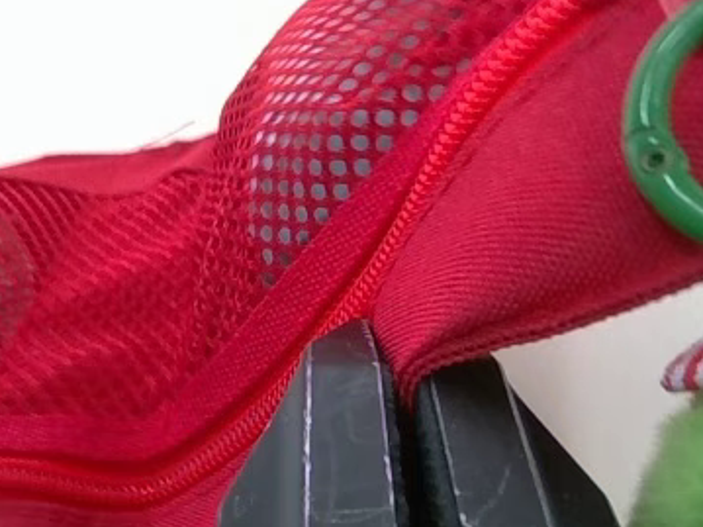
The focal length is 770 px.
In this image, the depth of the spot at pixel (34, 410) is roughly 13.4 cm.
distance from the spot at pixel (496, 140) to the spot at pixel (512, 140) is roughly 0.3 cm
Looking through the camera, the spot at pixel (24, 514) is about 12.1 cm away.
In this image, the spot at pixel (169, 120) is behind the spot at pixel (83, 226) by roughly 9.8 cm.
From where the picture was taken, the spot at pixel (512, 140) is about 8.1 cm away.
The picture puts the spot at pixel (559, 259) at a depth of 7.1 cm.
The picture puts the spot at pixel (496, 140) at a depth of 8.4 cm.
